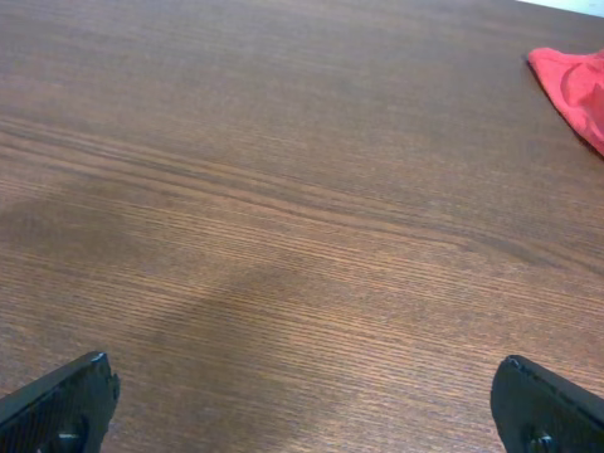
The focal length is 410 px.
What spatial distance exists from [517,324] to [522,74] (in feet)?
0.948

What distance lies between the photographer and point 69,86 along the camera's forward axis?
31.7 centimetres

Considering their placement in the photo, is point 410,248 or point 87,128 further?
point 87,128

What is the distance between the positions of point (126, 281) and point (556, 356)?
0.791ft

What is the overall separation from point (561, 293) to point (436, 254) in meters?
0.080

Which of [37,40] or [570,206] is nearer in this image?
[570,206]

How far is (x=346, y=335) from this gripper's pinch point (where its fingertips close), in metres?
0.128

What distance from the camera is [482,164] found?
316mm

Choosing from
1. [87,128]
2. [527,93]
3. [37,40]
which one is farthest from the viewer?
[527,93]

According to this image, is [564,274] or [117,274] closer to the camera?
[117,274]

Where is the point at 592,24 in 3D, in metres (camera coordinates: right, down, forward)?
(0.361, -0.251, 0.501)

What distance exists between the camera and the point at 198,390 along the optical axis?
0.193 m

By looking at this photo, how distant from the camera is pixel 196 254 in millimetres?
238

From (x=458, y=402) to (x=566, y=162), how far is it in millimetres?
233

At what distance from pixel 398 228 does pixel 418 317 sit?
6.3 centimetres

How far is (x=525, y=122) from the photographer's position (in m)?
0.357

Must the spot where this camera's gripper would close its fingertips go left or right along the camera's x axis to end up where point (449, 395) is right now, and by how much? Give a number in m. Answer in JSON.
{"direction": "right", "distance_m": 0.075}

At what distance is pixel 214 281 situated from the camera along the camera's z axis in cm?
22.9

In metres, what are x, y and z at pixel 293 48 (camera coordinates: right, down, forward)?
(-0.008, -0.169, 0.387)

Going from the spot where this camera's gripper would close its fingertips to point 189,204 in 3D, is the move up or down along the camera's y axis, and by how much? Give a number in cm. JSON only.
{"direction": "up", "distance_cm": 4.9}

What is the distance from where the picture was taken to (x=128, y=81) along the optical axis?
0.329 metres

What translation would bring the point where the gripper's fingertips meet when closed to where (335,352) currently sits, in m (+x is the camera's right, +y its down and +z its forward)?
(0.017, 0.031, 0.117)

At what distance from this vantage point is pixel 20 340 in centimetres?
19.8

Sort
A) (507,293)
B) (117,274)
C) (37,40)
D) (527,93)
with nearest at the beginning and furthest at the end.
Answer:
(117,274) < (507,293) < (37,40) < (527,93)

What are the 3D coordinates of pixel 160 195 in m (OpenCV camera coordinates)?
(-0.091, -0.020, 0.261)

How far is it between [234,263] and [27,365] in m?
0.111

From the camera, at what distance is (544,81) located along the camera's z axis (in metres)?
0.394
